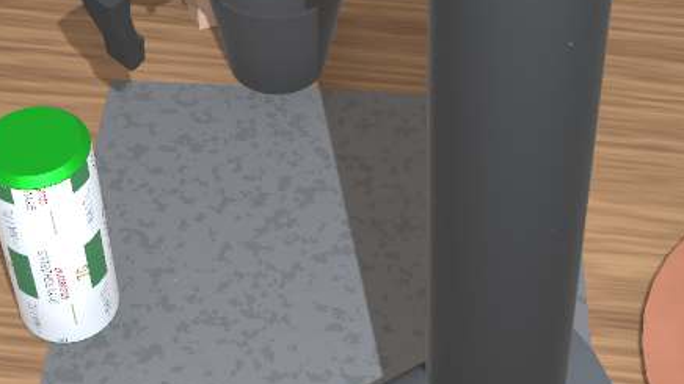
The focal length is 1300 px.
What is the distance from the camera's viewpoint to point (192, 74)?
837mm

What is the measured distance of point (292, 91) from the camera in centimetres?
82.3

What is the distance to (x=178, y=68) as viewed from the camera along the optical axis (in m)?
0.840

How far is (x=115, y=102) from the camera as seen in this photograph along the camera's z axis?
2.675ft

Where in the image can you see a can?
(50, 221)
